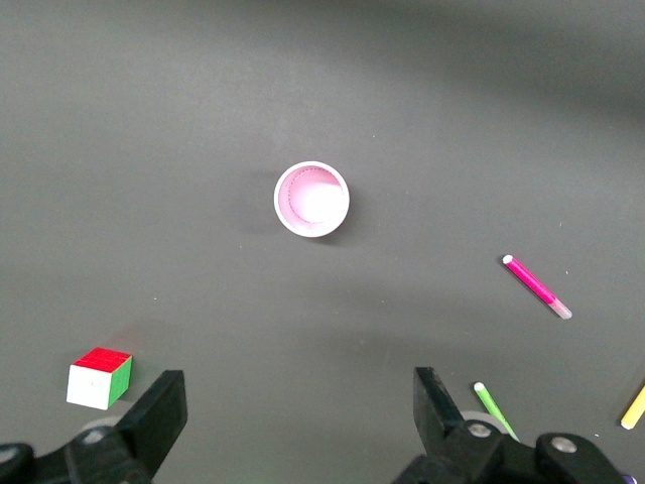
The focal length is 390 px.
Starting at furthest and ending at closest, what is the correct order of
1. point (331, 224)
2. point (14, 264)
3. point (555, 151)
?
1. point (14, 264)
2. point (555, 151)
3. point (331, 224)

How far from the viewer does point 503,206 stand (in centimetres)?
55.6

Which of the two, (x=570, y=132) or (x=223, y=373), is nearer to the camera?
(x=570, y=132)

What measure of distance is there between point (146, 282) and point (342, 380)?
0.335 metres

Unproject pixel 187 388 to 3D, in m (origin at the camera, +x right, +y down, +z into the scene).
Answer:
(-0.218, 0.226, 0.616)

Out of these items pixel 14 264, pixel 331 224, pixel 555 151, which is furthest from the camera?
pixel 14 264

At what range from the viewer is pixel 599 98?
52.9cm

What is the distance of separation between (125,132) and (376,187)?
1.208 ft

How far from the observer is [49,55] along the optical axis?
544 mm

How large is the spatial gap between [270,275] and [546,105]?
456mm

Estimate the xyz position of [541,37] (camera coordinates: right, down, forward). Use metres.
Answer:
(0.289, -0.279, 0.518)

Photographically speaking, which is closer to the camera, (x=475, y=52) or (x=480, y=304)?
(x=475, y=52)

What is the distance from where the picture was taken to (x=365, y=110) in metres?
0.541

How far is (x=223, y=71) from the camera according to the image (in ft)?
1.767

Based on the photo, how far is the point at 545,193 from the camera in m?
0.552

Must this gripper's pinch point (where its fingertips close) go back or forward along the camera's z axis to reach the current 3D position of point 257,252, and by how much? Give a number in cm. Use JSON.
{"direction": "forward", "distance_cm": 41.3}

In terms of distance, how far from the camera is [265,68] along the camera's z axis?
0.536m

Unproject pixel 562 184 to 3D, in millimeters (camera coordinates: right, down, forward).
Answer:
(336, -88, 549)

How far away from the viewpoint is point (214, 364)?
60.8 cm

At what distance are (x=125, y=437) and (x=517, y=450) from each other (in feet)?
0.361

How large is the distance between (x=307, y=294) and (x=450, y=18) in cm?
43.0

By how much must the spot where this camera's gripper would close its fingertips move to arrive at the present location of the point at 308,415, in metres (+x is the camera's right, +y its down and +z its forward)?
(-0.016, 0.206, 0.453)

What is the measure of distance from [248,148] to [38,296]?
0.402 m

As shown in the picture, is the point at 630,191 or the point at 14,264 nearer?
the point at 630,191

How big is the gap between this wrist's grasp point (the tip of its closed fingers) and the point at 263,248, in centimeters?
42.4

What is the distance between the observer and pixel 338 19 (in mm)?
523

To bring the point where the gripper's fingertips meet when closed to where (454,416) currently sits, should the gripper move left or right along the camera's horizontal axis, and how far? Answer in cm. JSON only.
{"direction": "right", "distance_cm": 4.9}
